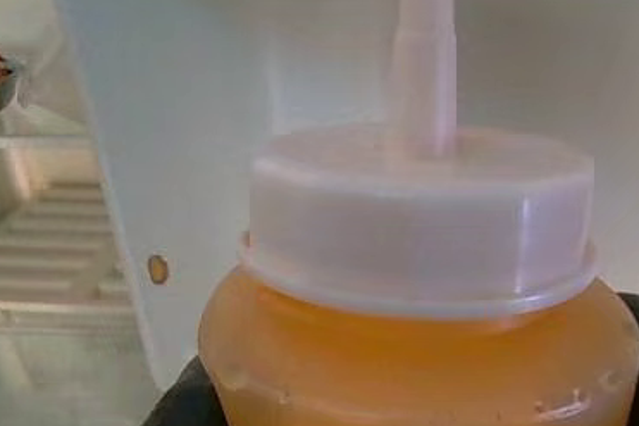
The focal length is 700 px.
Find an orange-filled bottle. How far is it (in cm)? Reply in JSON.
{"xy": [421, 354], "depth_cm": 6.0}
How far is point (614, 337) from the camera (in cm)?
6.7
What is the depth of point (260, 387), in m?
0.062
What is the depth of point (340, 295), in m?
0.060
